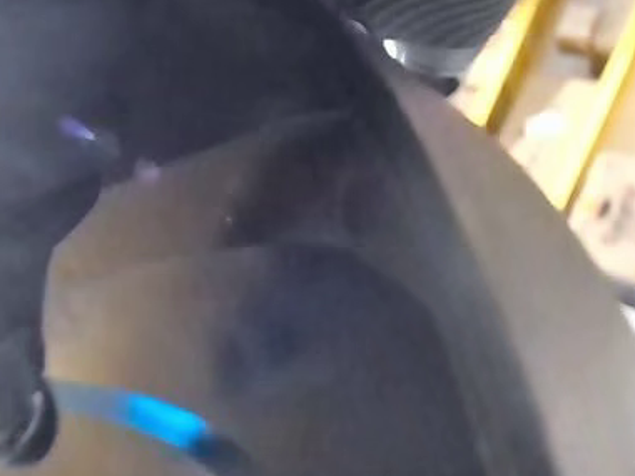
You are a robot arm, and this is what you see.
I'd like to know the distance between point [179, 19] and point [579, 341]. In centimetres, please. Approximately 6 centimetres.
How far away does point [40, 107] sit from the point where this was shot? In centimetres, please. That's 7 centimetres.
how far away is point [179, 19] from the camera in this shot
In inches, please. It's 3 inches away.
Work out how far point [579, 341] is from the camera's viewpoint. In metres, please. 0.06 metres.
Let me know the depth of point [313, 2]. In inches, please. 3 inches from the camera.
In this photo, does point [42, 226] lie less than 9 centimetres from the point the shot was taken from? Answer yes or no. Yes
